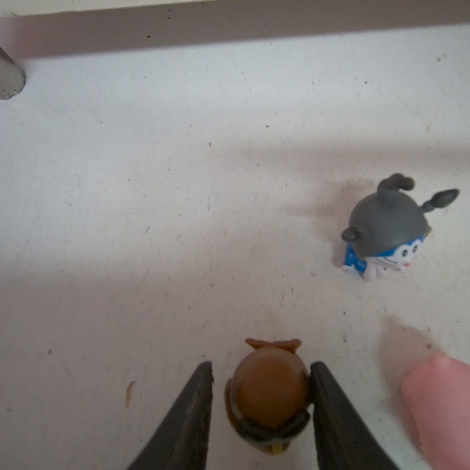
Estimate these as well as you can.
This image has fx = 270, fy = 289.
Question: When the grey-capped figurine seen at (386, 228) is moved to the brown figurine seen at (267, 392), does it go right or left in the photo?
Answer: Left

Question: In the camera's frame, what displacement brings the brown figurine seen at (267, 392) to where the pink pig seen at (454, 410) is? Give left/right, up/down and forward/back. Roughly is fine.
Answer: Right: 7 centimetres; down: 1 centimetre; forward: 1 centimetre

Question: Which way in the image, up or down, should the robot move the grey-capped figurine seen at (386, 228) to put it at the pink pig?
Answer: Down

